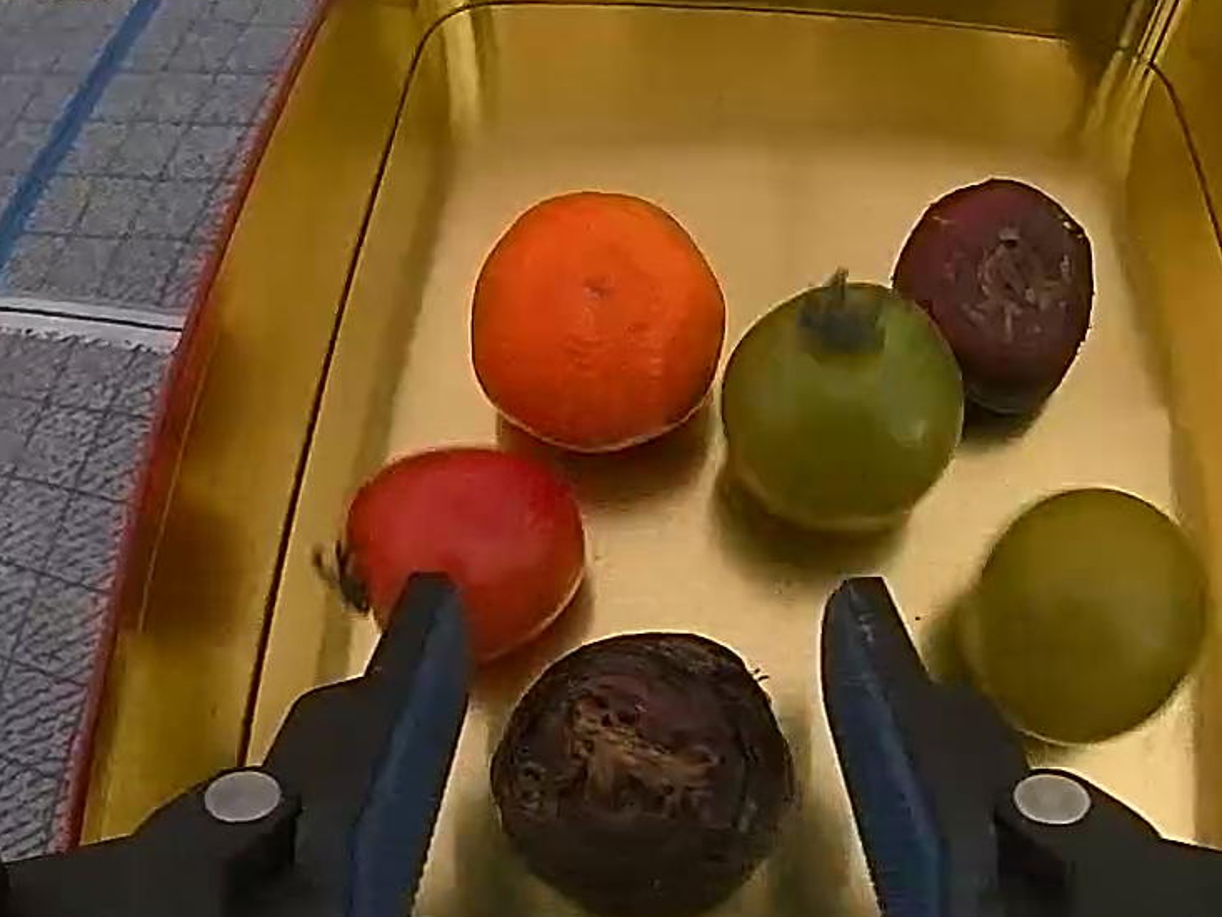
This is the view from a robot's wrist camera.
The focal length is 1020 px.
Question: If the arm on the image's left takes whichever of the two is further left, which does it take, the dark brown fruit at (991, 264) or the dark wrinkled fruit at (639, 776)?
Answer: the dark wrinkled fruit

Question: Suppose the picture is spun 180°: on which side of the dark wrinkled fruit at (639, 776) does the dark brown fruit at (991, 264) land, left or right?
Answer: left

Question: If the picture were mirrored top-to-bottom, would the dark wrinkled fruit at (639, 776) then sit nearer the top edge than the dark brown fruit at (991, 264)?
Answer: yes

